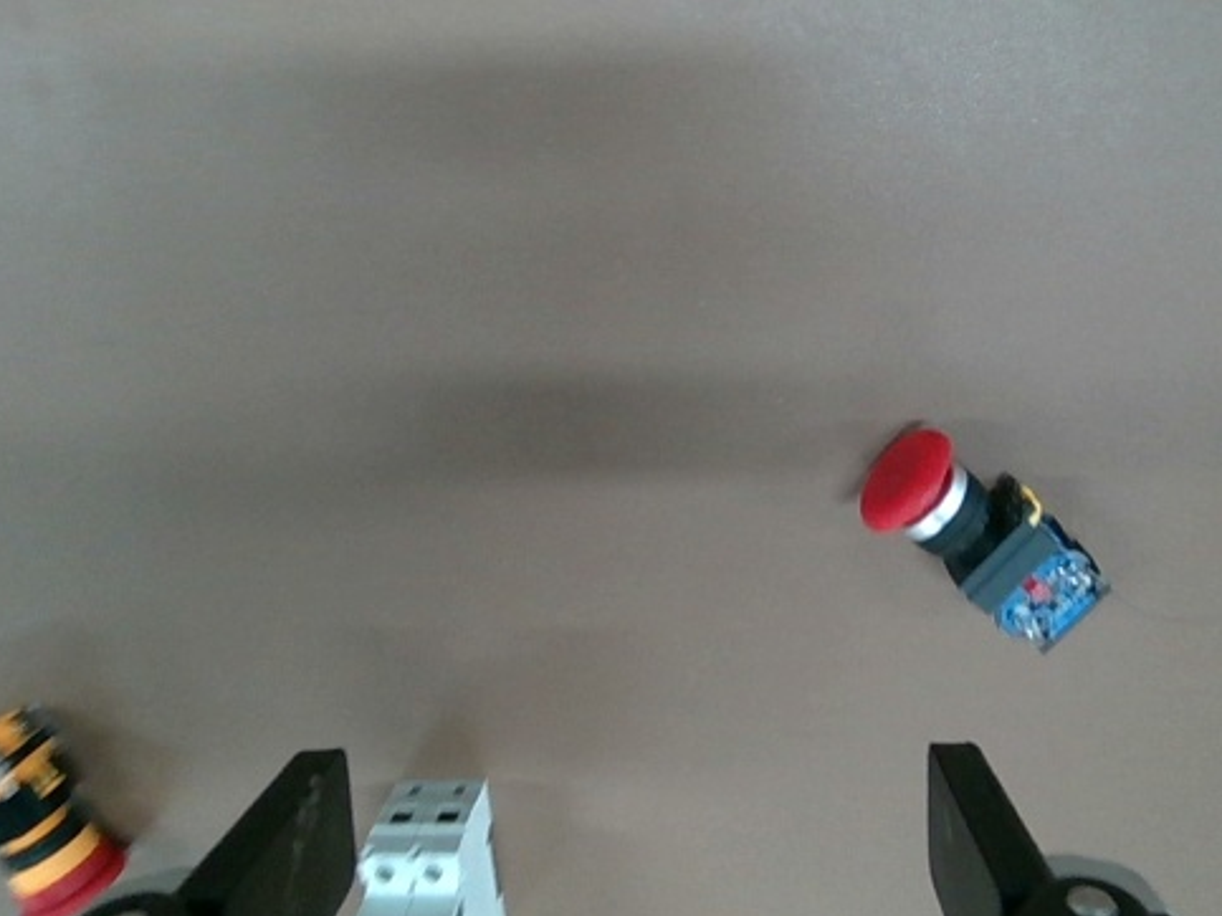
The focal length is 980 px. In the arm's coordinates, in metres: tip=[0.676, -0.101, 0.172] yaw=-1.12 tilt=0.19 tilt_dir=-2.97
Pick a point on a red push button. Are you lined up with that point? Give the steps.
Red push button: at (977, 530)
Going straight down, the gripper lands at: (693, 429)
Error right in the image ≈ 0.091 m
Error up in the image ≈ -0.025 m
Image right, in the arm's axes = (cos(yaw), sin(yaw)) = (cos(-1.12), sin(-1.12)) = (0.436, -0.900)
Image up, in the arm's axes = (-sin(yaw), cos(yaw)) = (0.900, 0.436)
Move = error right * image right + error up * image up = 0.091 * (0.436, -0.900) + (-0.025) * (0.900, 0.436) = (0.017, -0.093) m
Goal = tip + move = (0.676, -0.101) + (0.017, -0.093) = (0.693, -0.194) m
Distance to move = sqrt(0.017^2 + (-0.093)^2) = 0.095 m
Lined up (within 0.02 m)? 0.095 >= 0.02, so no
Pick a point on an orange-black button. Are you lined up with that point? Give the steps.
Orange-black button: at (3, 808)
Going straight down, the gripper lands at: (693, 429)
Error right in the image ≈ -0.255 m
Error up in the image ≈ -0.139 m
Image right, in the arm's axes = (cos(yaw), sin(yaw)) = (cos(-1.12), sin(-1.12)) = (0.436, -0.900)
Image up, in the arm's axes = (-sin(yaw), cos(yaw)) = (0.900, 0.436)
Move = error right * image right + error up * image up = -0.255 * (0.436, -0.900) + (-0.139) * (0.900, 0.436) = (-0.236, 0.169) m
Goal = tip + move = (0.676, -0.101) + (-0.236, 0.169) = (0.440, 0.068) m
Distance to move = sqrt((-0.236)^2 + 0.169^2) = 0.290 m
Lined up (within 0.02 m)? 0.290 >= 0.02, so no
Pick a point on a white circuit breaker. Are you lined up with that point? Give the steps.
White circuit breaker: at (421, 897)
Going straight down, the gripper lands at: (693, 429)
Error right in the image ≈ -0.097 m
Error up in the image ≈ -0.162 m
Image right, in the arm's axes = (cos(yaw), sin(yaw)) = (cos(-1.12), sin(-1.12)) = (0.436, -0.900)
Image up, in the arm's axes = (-sin(yaw), cos(yaw)) = (0.900, 0.436)
Move = error right * image right + error up * image up = -0.097 * (0.436, -0.900) + (-0.162) * (0.900, 0.436) = (-0.188, 0.017) m
Goal = tip + move = (0.676, -0.101) + (-0.188, 0.017) = (0.488, -0.084) m
Distance to move = sqrt((-0.188)^2 + 0.017^2) = 0.189 m
Lined up (within 0.02 m)? 0.189 >= 0.02, so no
